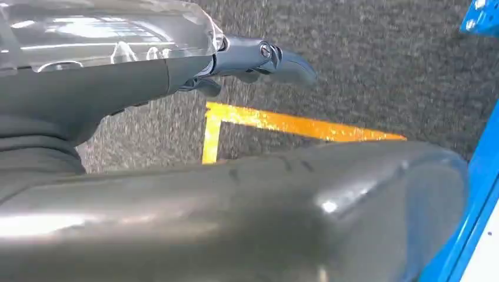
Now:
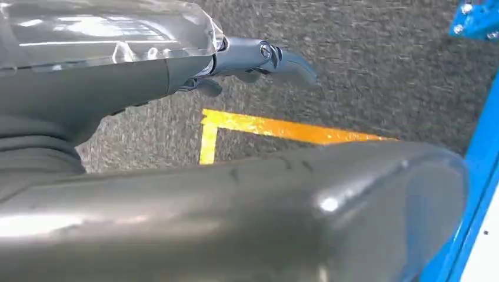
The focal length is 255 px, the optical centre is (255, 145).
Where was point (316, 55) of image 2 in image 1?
[322, 49]
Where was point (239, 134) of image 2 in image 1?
[242, 127]
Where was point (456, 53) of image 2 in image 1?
[466, 49]
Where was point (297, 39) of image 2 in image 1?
[303, 32]
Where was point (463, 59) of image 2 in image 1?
[473, 55]
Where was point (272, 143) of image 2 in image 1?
[276, 137]
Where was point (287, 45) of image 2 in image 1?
[293, 38]
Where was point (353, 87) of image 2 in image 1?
[360, 82]
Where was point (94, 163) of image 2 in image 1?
[97, 153]
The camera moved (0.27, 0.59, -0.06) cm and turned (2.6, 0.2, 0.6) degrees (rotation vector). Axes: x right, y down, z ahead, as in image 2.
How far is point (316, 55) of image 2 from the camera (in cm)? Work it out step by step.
Same point in image 1: (322, 49)
Lens distortion: small
With the camera's turn undone = (322, 49) rotated by (-2.6, -0.2, -0.6) degrees = (319, 61)
Disparity in y = 61 − 55 = 6 px, too small to triangulate
Estimated depth ≈ 23.6 cm
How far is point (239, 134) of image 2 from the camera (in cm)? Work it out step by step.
Same point in image 1: (242, 127)
Lens distortion: small
With the camera's turn undone = (242, 127) rotated by (-2.6, -0.2, -0.6) degrees = (241, 139)
Disparity in y = 139 − 134 = 5 px, too small to triangulate
Estimated depth ≈ 28.3 cm
